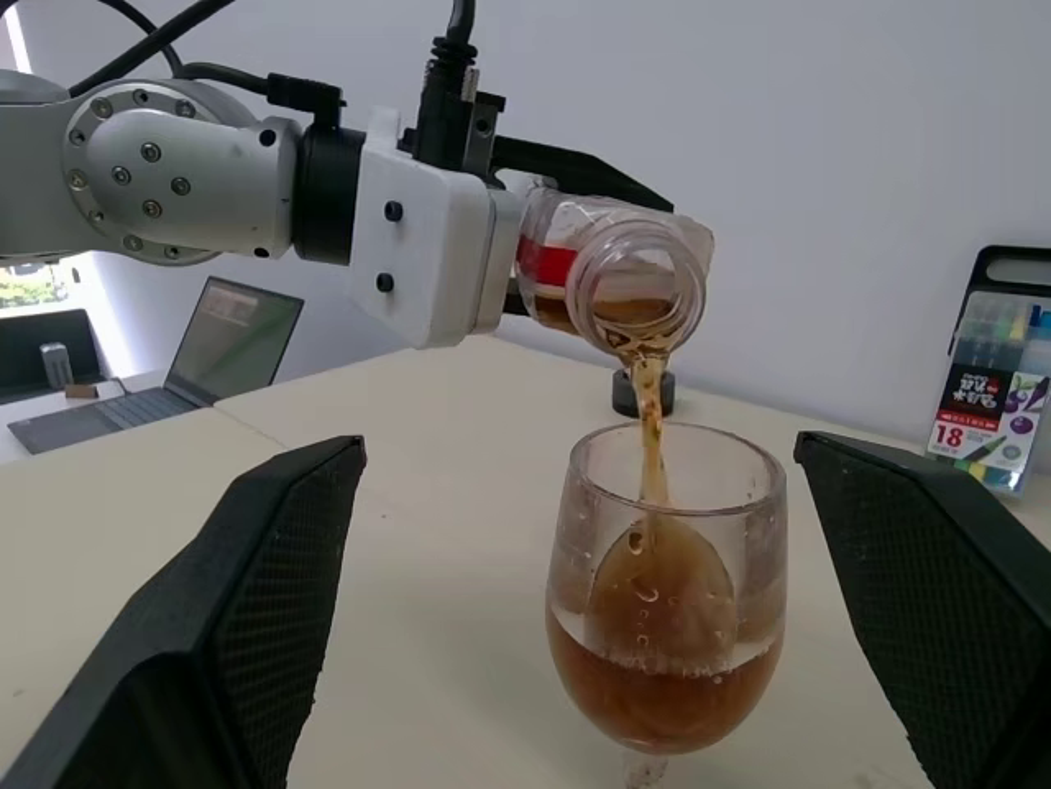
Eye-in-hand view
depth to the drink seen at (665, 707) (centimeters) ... 17
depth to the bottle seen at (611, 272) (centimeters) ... 17
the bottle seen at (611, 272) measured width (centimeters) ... 4
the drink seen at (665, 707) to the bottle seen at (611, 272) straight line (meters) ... 0.11
